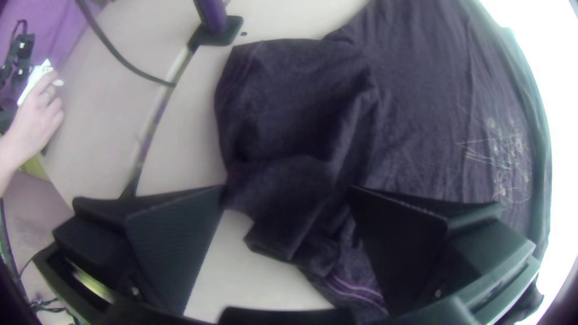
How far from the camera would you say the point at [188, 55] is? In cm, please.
It's roughly 19.3 centimeters from the lens.
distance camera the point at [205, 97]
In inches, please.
It's 6.7 inches away.
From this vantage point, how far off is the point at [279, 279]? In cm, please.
About 12.2 centimeters from the camera.
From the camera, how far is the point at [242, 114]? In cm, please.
That's 14.8 centimeters.
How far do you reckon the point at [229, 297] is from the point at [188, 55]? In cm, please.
I'd say 23.2 centimeters.
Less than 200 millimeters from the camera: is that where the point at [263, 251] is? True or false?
true
